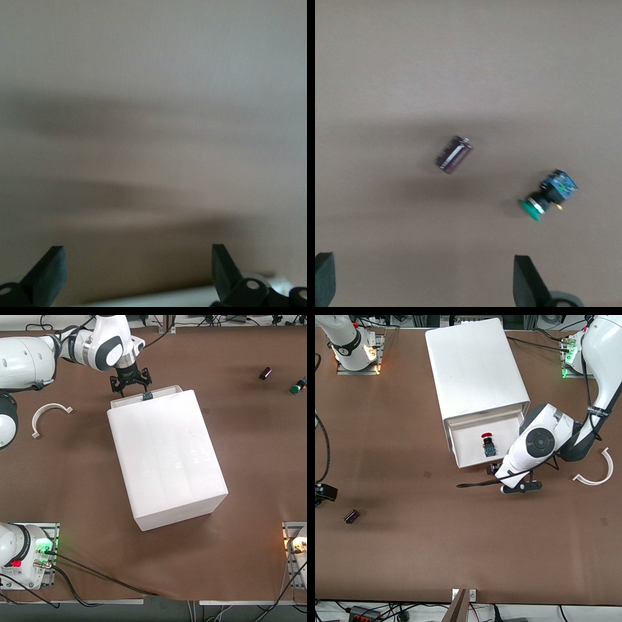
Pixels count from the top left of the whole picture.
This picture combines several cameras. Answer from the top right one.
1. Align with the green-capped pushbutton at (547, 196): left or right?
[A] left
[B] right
[B] right
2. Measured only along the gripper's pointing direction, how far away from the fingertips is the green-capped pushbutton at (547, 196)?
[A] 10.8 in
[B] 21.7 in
[A] 10.8 in
